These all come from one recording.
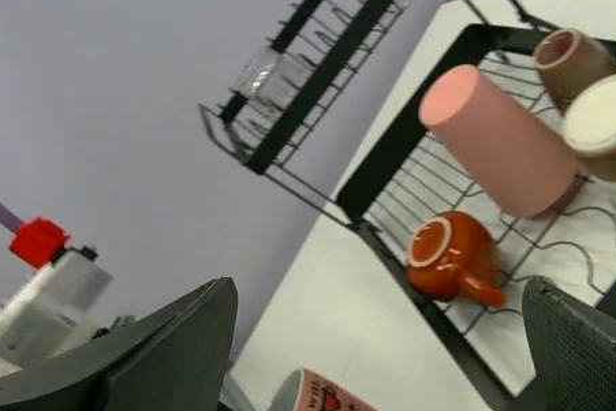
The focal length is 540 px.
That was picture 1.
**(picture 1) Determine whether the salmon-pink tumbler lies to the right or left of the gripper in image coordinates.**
right

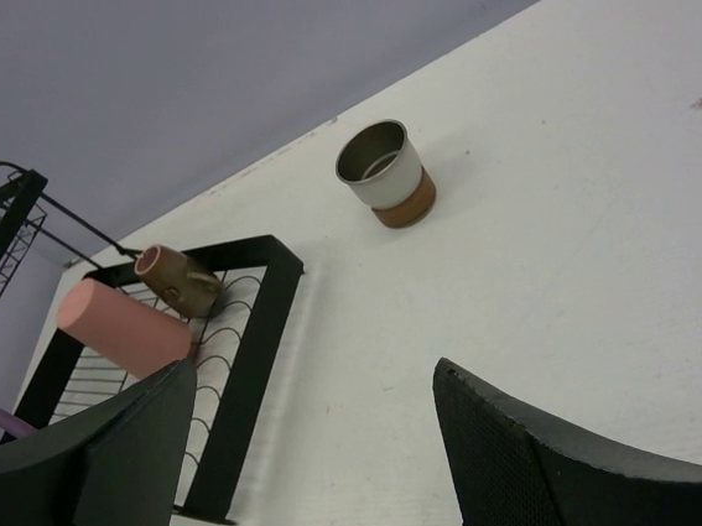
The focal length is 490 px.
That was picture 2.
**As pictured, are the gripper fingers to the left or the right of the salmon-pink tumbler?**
right

